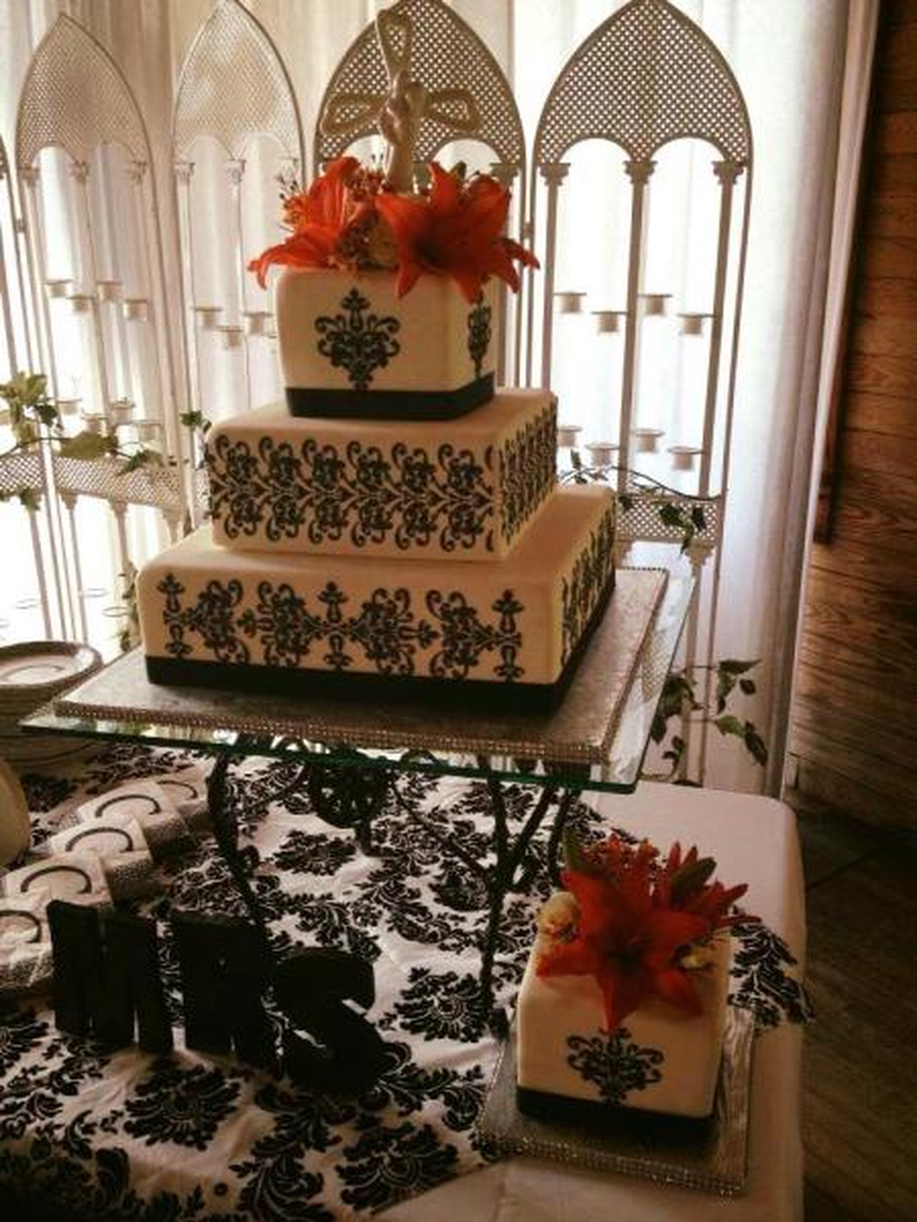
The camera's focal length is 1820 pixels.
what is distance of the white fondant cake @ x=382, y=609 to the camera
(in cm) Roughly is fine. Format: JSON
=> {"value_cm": 148}
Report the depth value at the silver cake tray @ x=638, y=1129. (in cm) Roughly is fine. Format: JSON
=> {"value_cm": 149}
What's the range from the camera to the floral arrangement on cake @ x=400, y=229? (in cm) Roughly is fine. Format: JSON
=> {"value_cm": 143}
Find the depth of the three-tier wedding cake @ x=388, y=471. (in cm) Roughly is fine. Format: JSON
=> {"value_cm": 147}
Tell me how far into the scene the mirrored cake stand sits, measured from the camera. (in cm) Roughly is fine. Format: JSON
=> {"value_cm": 145}
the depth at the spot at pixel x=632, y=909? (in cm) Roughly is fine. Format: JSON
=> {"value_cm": 146}
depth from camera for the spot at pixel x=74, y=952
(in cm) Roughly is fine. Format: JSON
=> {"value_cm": 161}
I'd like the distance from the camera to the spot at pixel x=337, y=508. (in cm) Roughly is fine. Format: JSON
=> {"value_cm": 150}
